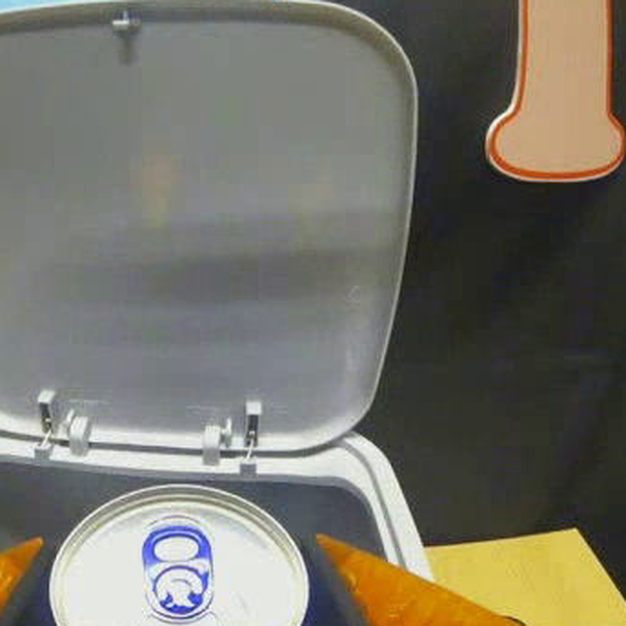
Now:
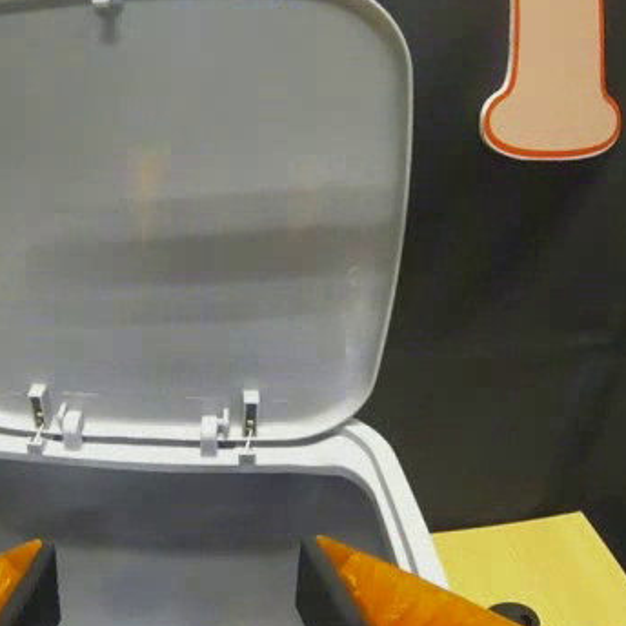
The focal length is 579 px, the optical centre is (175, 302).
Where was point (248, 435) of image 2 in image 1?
[250, 445]
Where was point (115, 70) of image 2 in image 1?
[131, 89]
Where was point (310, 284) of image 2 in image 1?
[313, 301]
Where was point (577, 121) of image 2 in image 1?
[582, 143]
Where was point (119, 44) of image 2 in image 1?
[135, 65]
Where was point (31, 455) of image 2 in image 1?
[38, 460]
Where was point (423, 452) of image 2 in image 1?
[419, 466]
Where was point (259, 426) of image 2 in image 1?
[260, 437]
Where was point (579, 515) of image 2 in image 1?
[573, 532]
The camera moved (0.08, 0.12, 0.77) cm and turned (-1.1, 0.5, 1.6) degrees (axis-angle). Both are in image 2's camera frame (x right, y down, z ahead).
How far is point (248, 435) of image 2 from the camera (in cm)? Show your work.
Same point in image 1: (250, 445)
Lens distortion: too large to triangulate
Depth by eye ≈ 23.0 cm
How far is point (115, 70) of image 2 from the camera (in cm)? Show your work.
Same point in image 1: (131, 89)
Lens distortion: too large to triangulate
Depth by eye ≈ 16.4 cm
